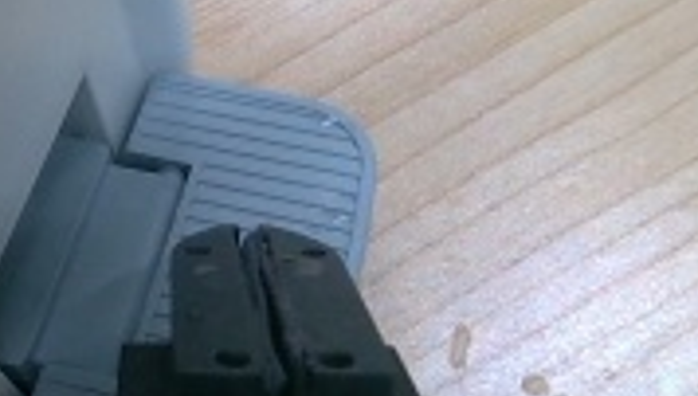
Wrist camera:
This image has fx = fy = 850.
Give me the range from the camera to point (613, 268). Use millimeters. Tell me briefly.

In camera coordinates, point (613, 268) has a depth of 134 mm.

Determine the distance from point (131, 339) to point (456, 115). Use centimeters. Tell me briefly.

In the real scene, point (131, 339) and point (456, 115) are separated by 7.5 cm, point to point.

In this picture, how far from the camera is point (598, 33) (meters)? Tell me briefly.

The range from the camera to point (598, 33) is 0.159 m.

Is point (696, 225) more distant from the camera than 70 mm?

yes

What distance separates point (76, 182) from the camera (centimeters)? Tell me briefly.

The z-distance from the camera to point (76, 182) is 11.1 cm.

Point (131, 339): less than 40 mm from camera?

no

